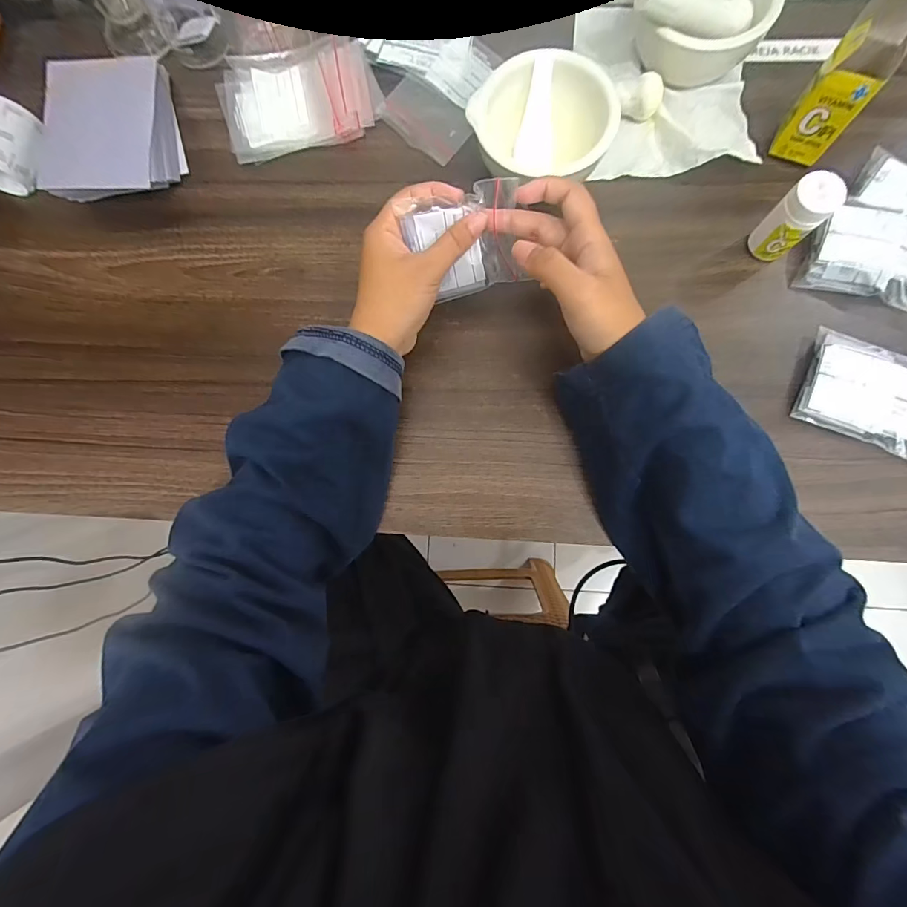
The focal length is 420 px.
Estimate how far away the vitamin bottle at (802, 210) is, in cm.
28.6
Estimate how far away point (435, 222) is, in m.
0.270
